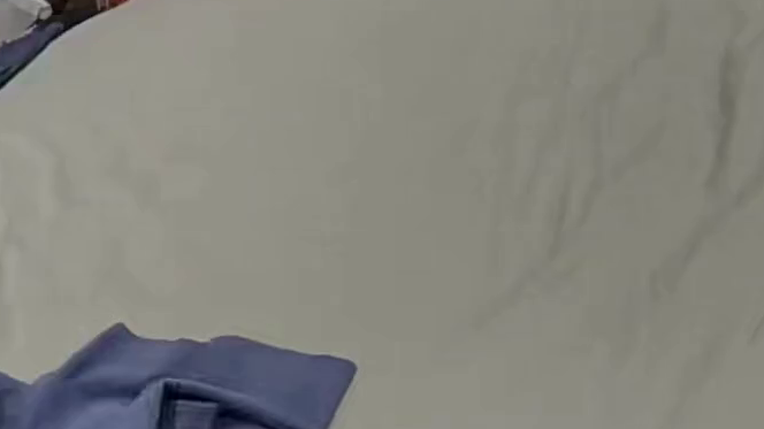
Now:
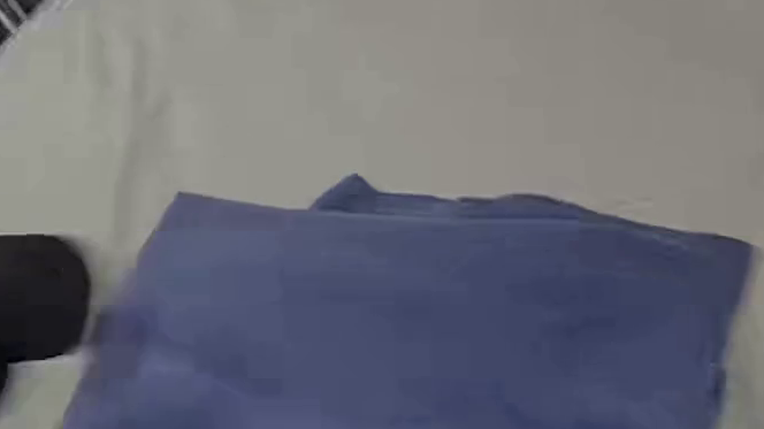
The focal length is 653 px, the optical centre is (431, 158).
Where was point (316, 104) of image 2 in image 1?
[111, 268]
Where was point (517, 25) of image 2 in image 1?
[248, 203]
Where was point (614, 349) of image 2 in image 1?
[250, 421]
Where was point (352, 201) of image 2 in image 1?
[127, 341]
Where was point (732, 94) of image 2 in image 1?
[370, 250]
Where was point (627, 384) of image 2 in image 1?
out of view
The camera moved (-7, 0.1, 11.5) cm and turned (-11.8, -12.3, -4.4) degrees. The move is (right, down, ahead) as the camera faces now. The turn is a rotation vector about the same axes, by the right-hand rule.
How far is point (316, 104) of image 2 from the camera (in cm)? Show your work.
Same point in image 1: (111, 268)
Lens distortion: too large to triangulate
Estimated depth ≈ 35.5 cm
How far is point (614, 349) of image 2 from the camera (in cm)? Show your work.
Same point in image 1: (250, 421)
Lens distortion: too large to triangulate
Estimated depth ≈ 15.7 cm
